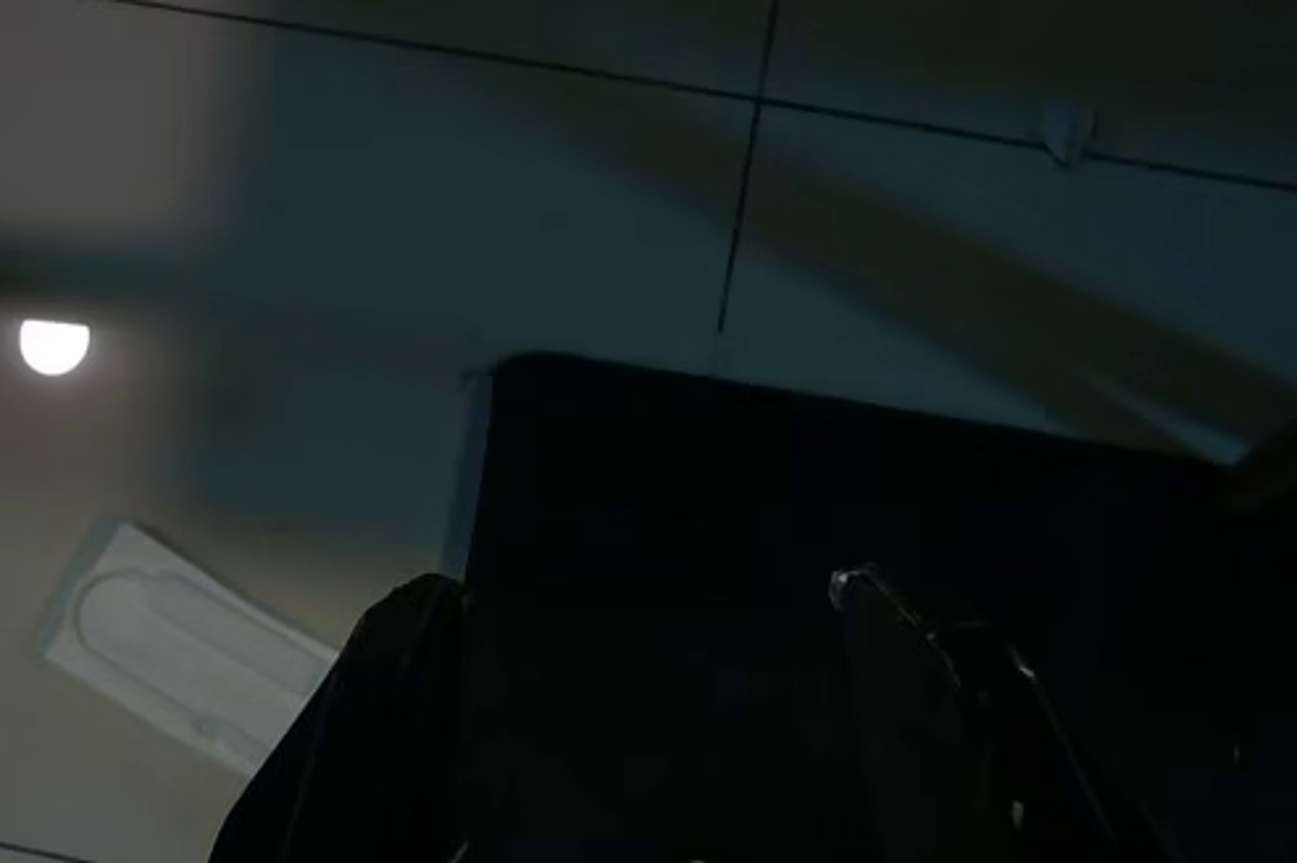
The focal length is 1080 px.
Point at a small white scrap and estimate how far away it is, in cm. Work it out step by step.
Location: (146, 624)
Edges: (141, 715), (219, 587)
Span in pixels = √((219 − 141)² + (715 − 587)²) = 150 px
True span ≈ 9.7 cm
Distance = focal length × true span ÷ span in pixels = 1080 × 9.7 ÷ 150 = 69.8 cm
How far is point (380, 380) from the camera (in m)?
0.719
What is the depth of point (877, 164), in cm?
73.1
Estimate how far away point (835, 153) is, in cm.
73.3
